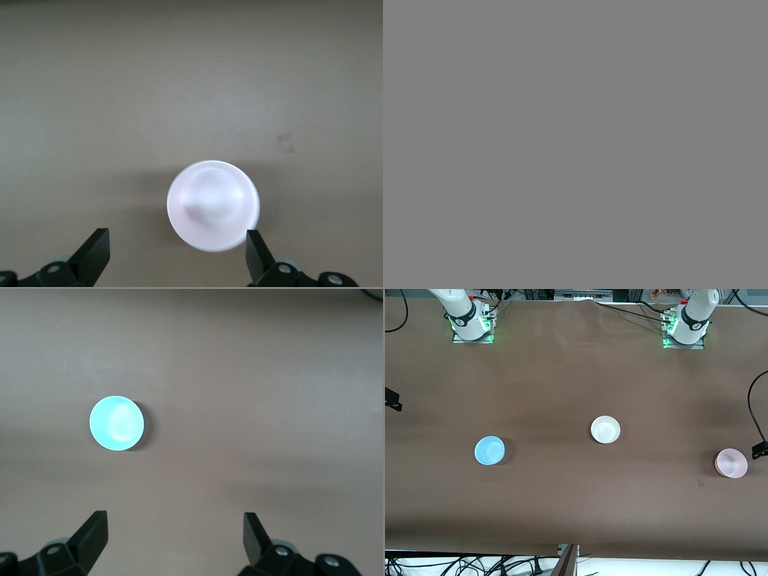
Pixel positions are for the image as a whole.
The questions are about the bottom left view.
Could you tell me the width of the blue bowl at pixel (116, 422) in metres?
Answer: 0.118
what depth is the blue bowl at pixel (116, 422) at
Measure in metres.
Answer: 0.538
